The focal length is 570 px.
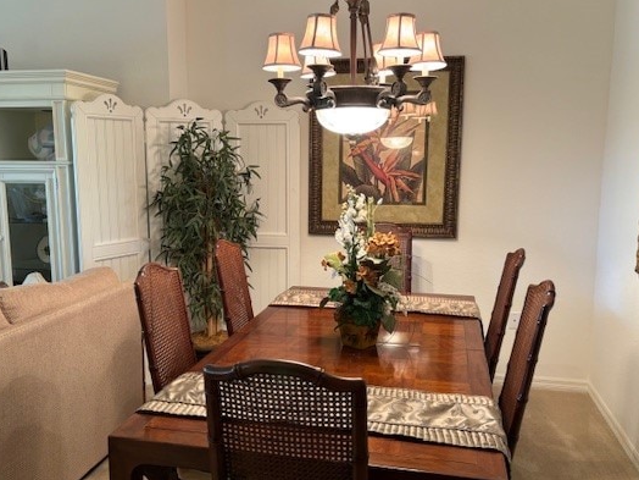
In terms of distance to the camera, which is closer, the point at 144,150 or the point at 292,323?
the point at 292,323

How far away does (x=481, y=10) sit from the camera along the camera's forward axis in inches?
143

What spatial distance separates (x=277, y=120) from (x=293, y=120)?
111 millimetres

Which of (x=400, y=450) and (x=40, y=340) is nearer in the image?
(x=400, y=450)

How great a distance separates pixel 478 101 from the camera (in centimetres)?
370

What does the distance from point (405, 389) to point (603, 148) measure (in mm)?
2575

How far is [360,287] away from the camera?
210 cm

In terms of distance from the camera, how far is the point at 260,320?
2.55 meters

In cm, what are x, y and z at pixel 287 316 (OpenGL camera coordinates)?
(-15, -36, -263)

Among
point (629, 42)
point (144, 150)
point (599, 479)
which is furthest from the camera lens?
point (144, 150)

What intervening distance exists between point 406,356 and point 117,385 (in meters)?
1.52

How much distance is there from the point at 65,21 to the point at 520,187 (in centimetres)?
331

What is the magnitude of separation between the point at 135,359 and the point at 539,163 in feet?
8.99

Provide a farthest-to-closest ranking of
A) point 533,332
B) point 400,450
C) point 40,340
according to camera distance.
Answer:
point 40,340 > point 533,332 > point 400,450

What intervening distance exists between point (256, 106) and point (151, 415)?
2.70m

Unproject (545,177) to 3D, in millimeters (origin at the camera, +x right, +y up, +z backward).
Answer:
(1470, 404, -3685)

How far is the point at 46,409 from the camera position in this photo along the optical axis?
2303mm

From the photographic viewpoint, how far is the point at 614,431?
3.15 meters

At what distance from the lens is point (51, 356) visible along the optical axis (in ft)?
7.58

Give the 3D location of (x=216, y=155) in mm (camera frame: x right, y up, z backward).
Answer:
(-674, 550, -3699)

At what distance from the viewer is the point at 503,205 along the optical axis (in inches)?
148

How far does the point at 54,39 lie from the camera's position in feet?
13.1

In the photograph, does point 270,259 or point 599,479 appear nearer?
point 599,479
